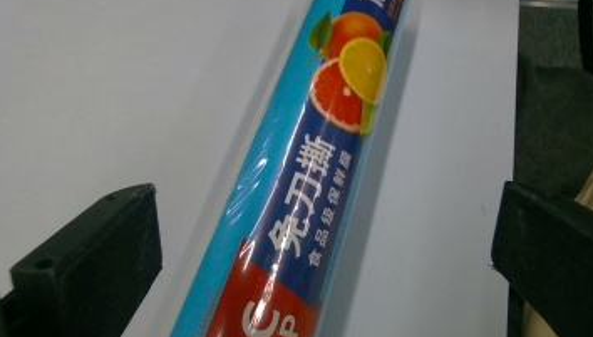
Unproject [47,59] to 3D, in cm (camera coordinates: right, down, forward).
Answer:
(-19.6, -8.6, 28.0)

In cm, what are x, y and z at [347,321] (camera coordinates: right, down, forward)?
(2.4, 7.2, 17.0)

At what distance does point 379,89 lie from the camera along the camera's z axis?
0.179 metres

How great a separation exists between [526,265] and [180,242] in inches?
6.49

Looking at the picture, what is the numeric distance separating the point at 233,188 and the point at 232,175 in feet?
0.205

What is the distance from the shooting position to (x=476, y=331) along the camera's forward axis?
162 mm

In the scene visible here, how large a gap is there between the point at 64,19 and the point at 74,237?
31.1cm

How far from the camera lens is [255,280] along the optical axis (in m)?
0.128

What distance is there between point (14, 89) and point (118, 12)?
9.9 cm

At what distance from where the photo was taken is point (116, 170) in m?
0.225

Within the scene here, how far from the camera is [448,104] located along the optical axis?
0.214 m

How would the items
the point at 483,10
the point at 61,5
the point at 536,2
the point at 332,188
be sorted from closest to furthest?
the point at 332,188, the point at 483,10, the point at 61,5, the point at 536,2

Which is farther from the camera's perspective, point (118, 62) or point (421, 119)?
point (118, 62)

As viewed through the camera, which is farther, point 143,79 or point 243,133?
point 143,79

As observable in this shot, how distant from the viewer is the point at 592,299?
7.0 cm

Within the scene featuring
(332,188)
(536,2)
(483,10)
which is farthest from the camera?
(536,2)

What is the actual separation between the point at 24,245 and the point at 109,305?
18.8 centimetres

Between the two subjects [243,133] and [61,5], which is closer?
[243,133]

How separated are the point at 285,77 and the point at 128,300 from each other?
12.1cm

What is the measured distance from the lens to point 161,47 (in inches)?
10.55

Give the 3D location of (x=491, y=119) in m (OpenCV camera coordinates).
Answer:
(0.109, -0.027, 0.206)

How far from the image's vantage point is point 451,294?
0.170 meters

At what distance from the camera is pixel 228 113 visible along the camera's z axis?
233 millimetres
